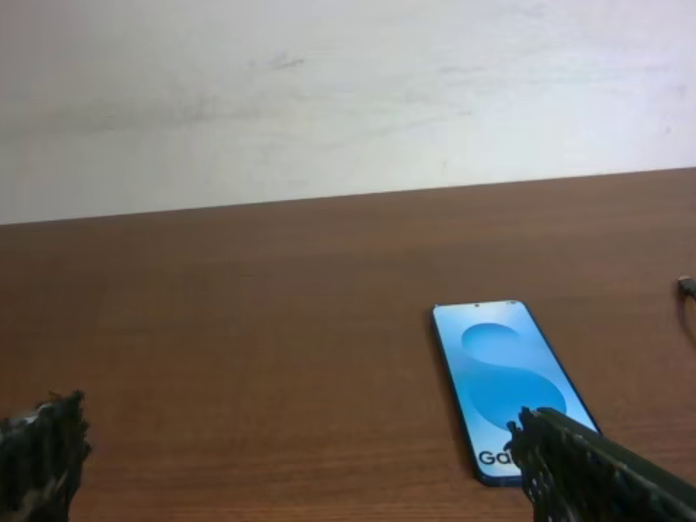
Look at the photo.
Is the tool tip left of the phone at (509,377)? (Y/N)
Y
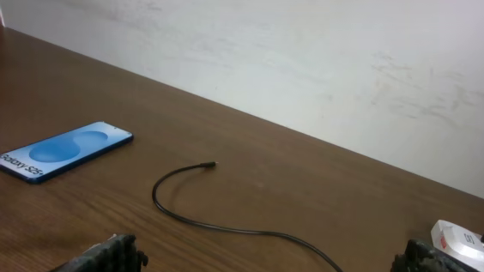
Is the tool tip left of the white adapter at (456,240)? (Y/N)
Y
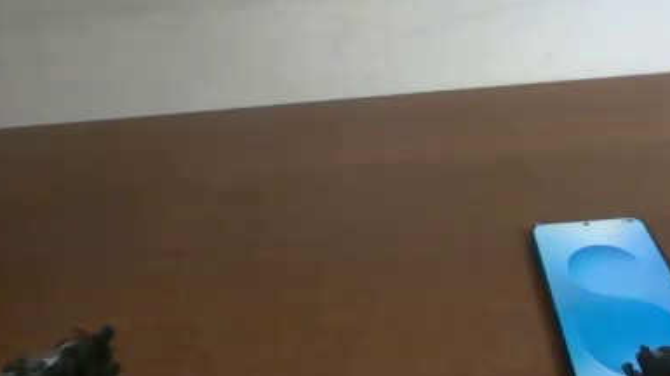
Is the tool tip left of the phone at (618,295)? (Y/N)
Y
